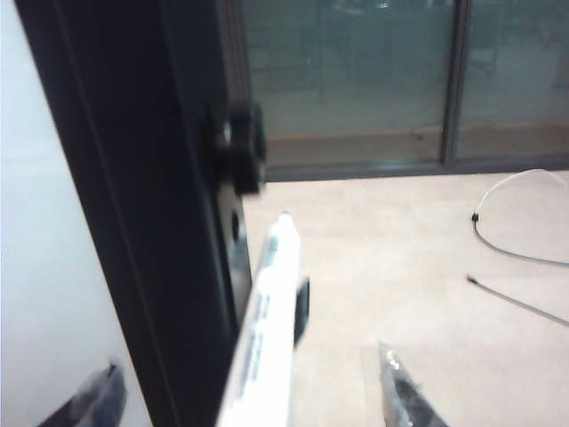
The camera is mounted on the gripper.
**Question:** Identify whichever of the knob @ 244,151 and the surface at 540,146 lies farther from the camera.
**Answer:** surface at 540,146

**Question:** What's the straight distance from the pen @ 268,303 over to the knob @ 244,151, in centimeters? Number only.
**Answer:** 4.6

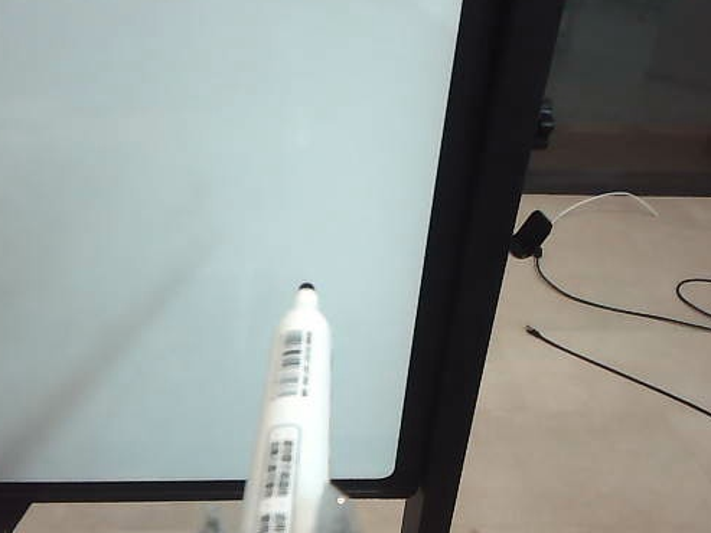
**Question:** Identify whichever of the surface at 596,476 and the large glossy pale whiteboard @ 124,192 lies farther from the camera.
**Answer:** surface at 596,476

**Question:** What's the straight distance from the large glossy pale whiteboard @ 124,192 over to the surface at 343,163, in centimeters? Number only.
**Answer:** 9.8

